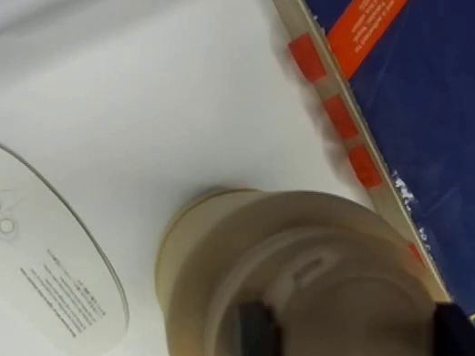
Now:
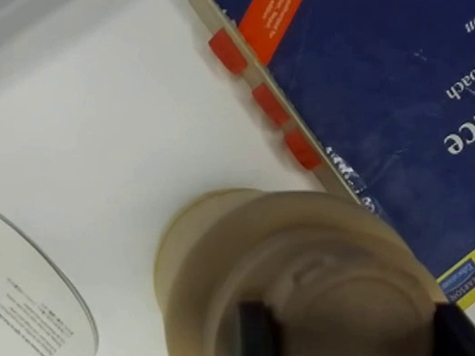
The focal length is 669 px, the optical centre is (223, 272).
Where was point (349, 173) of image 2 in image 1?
[409, 199]
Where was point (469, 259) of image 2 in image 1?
out of view
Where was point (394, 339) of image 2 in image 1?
moved
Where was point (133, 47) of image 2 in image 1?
[209, 35]
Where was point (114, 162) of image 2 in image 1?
[171, 148]
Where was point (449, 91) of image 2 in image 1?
out of view
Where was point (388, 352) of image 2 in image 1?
moved
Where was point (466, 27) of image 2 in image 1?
out of view
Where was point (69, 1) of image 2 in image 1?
out of view
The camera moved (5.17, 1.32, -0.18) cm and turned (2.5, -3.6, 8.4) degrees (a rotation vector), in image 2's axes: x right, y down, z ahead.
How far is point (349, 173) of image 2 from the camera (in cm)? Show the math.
In image 1: (409, 199)
Lens distortion: small
Without the rotation = (409, 199) rotated by (-2.5, 3.6, -8.4) degrees = (443, 197)
Parallax in x = 443 − 349 = 94 px
Pixels from centre = 443 − 223 = 220 px
Depth = (focal length × move right − pixels from centre × move ahead) ÷ parallax = (669 × 5.17 − 220 × (-0.18)) ÷ 94 = (3458.73 − (-39.6)) ÷ 94 = 3498.33 ÷ 94 = 37.2 cm
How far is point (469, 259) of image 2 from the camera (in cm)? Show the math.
In image 1: out of view, so can't triangulate
Depth ≈ 38.0 cm
